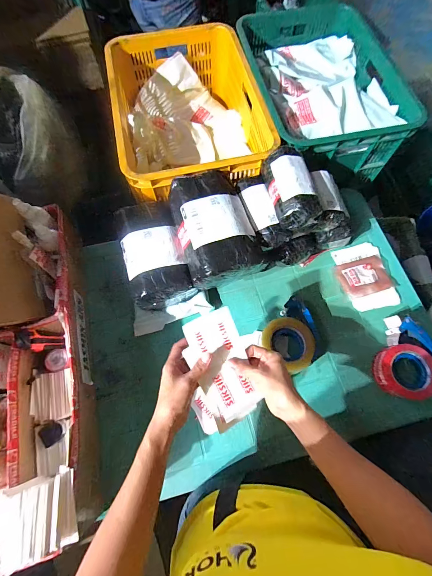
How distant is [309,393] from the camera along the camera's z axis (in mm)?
598

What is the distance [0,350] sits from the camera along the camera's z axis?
0.52 meters

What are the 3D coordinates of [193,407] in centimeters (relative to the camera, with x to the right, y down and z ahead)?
(-4.7, 25.3, 58.3)

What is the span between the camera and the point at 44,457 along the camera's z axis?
47.3 cm

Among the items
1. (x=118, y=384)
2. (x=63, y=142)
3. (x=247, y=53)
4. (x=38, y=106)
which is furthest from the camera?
(x=63, y=142)

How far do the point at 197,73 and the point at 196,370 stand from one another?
913mm

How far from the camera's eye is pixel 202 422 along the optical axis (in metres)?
0.58

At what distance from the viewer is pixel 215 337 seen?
1.524 ft

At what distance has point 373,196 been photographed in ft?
3.81

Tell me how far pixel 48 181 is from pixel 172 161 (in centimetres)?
61.5

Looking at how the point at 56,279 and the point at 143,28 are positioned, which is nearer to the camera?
the point at 56,279

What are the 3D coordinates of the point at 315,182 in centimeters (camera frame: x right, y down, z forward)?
(21.5, -22.8, 59.5)

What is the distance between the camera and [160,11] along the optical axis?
107.2 cm

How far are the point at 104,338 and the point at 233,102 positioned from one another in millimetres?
831

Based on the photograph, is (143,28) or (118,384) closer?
(118,384)

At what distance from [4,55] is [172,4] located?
0.80 m

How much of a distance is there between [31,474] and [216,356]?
1.176 ft

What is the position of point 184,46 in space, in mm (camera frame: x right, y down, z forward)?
(-92, -702, 798)

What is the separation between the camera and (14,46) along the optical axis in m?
1.23

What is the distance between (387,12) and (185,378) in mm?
2570

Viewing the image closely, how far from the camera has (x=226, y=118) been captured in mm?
853

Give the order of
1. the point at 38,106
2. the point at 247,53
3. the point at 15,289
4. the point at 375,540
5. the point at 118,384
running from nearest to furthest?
the point at 375,540, the point at 15,289, the point at 118,384, the point at 247,53, the point at 38,106

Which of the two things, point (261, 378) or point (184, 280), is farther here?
point (184, 280)
